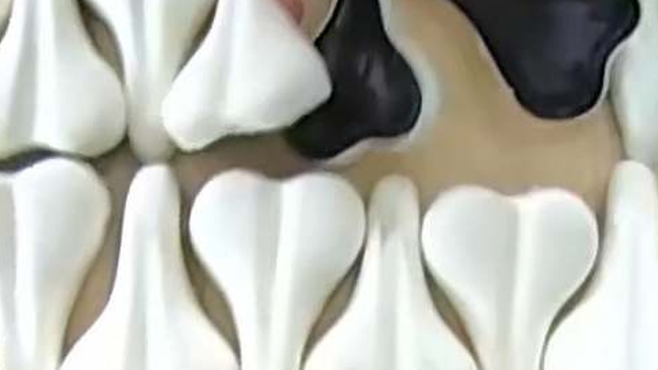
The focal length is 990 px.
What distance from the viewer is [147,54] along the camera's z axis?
1.001 meters

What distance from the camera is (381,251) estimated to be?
37.01 inches

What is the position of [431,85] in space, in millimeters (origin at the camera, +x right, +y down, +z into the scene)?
(98, -95, 949)

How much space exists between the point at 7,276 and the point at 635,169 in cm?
61.2

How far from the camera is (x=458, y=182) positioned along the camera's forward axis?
0.994 m

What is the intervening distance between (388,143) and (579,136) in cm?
21.4

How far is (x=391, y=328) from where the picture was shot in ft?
2.960

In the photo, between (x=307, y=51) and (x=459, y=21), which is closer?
(x=307, y=51)

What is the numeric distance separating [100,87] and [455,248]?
383 millimetres

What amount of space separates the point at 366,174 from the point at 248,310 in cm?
18.3

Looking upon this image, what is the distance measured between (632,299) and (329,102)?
0.340 metres

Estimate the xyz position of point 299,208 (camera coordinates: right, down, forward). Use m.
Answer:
(-0.028, 0.023, 0.935)

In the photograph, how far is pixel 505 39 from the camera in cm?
101.6

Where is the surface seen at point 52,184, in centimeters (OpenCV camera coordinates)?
(-25.8, -0.1, 94.1)

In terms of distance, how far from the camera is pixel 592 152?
101.8 centimetres

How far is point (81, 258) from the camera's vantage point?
94.7 cm

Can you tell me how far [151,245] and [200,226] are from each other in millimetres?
50

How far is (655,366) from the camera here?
35.36 inches

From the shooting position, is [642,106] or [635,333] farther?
[642,106]

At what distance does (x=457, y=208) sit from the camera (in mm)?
945
